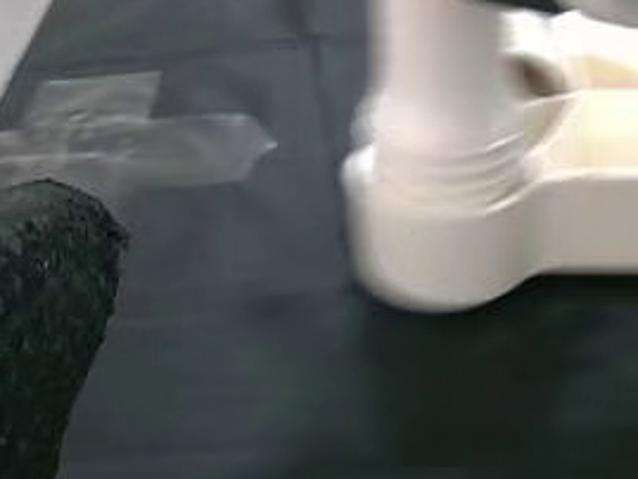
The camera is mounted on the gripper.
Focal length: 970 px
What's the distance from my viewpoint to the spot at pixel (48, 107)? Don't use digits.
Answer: Forty-one centimetres.
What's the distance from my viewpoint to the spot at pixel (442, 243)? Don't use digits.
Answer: Twenty-seven centimetres.
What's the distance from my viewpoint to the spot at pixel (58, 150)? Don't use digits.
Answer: Thirty-seven centimetres.
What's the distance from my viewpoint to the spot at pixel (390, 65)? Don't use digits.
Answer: Twenty-seven centimetres.
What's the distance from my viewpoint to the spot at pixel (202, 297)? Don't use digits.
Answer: Twenty-nine centimetres.
